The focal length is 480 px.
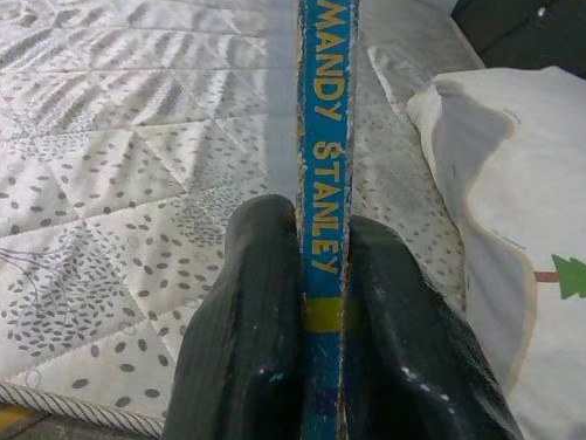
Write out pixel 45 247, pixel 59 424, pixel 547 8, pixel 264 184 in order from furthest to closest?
pixel 547 8 > pixel 264 184 > pixel 45 247 > pixel 59 424

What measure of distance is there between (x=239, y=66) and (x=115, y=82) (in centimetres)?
19.2

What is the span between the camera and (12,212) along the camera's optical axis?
335 mm

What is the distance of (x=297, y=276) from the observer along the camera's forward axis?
2.87 inches

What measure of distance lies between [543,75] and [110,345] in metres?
0.63

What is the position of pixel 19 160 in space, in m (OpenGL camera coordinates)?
(-0.216, 0.047, -0.370)

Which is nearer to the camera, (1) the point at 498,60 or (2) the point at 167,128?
(2) the point at 167,128

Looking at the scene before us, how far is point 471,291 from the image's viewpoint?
0.45 metres

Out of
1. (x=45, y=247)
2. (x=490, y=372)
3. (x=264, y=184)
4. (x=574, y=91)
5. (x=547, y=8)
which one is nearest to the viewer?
(x=490, y=372)

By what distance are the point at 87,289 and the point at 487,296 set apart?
12.77 inches

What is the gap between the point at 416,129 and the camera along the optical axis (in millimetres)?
726

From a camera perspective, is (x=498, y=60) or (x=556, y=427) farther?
(x=498, y=60)

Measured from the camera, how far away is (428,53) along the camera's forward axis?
1.03 meters

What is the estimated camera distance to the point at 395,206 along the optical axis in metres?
0.55

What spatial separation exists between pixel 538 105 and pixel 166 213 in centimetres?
42.8

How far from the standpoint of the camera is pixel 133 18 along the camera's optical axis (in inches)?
24.25

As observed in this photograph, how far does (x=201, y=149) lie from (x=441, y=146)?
0.31 m

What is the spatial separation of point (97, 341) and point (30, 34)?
378 millimetres

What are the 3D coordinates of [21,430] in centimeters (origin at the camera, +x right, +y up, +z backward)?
(-14.6, -11.3, -25.9)

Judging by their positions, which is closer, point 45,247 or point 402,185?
point 45,247

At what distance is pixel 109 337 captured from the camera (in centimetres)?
30.2

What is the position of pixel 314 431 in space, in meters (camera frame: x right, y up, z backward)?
(0.004, -0.036, -0.083)

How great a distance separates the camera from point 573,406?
33.1 cm
